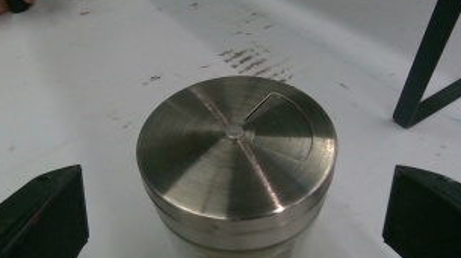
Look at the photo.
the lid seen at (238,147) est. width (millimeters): 45
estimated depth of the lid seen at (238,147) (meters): 0.078
